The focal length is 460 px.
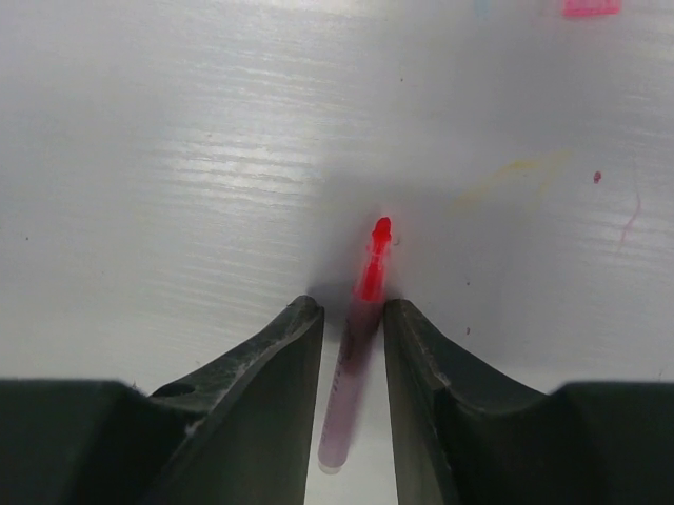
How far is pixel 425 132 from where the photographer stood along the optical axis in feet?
0.402

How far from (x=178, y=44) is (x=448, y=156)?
7.8 centimetres

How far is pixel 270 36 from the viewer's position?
0.118 metres

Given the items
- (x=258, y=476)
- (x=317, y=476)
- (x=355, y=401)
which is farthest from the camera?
(x=317, y=476)

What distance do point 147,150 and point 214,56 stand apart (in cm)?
3.5

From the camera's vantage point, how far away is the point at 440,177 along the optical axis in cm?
12.7

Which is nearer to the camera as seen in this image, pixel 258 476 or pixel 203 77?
pixel 258 476

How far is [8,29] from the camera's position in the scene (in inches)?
4.99

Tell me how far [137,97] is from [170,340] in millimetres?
85

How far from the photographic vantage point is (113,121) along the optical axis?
134mm

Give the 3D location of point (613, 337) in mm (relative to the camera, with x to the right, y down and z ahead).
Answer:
(90, 27, 142)

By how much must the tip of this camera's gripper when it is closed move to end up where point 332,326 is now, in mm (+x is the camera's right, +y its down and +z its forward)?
(-7, 8, 6)

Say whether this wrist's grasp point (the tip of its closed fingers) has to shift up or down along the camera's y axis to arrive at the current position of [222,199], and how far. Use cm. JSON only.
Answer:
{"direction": "up", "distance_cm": 3.4}

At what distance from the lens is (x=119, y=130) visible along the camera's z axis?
0.443ft

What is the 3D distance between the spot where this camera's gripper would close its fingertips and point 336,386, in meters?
0.036

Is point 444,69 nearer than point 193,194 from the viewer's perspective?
Yes

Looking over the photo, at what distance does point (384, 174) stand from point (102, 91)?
8.3 cm

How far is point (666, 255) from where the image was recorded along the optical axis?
0.128 metres

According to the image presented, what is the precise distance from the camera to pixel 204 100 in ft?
0.419

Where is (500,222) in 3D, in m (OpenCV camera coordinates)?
(0.048, -0.009, 0.131)

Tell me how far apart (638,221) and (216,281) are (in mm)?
131

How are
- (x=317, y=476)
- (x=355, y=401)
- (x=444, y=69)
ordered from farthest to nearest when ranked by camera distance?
(x=317, y=476)
(x=355, y=401)
(x=444, y=69)

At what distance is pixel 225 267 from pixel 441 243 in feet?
0.229

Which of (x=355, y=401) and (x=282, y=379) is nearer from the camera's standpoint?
(x=282, y=379)

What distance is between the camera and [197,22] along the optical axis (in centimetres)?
11.9

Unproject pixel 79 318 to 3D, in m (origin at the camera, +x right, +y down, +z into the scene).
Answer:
(-0.094, 0.024, 0.169)

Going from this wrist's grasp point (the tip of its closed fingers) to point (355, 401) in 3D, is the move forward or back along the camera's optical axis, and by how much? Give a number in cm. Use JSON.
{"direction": "forward", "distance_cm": 1.9}
